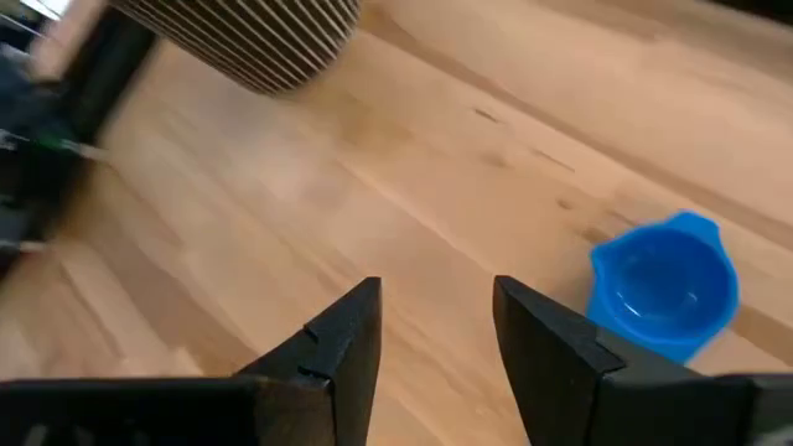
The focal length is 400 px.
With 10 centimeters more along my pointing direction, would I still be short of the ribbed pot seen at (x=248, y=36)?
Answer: Yep.
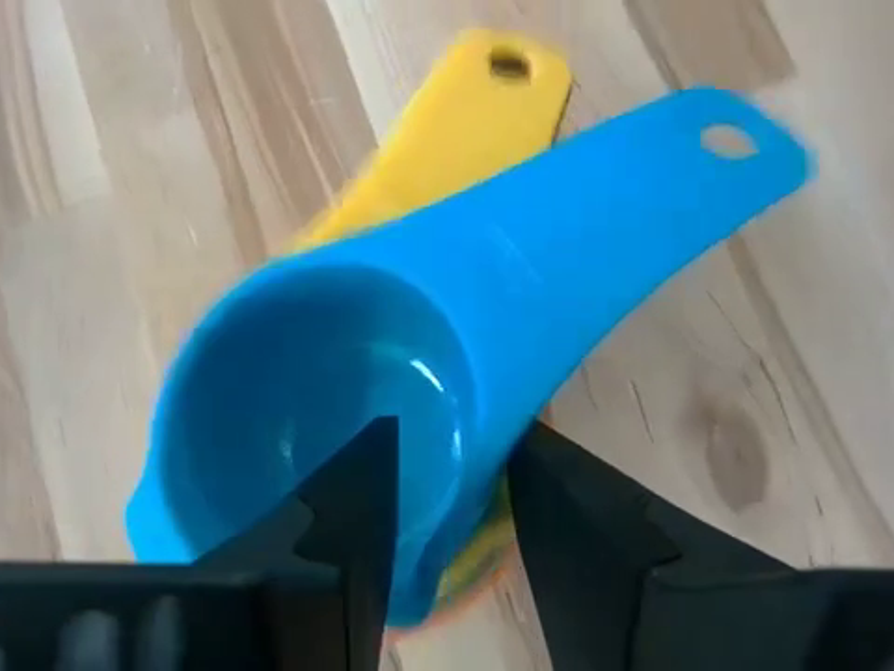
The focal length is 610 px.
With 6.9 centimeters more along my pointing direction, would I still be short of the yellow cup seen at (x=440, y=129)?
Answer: Nope.
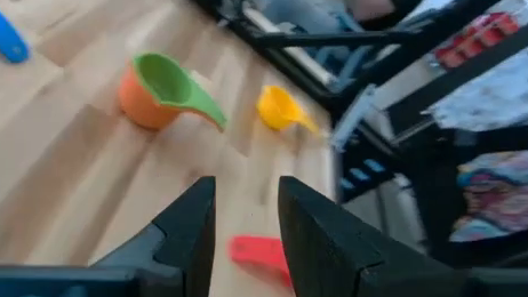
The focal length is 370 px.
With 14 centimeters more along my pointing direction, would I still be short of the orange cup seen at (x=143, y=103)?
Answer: Yep.
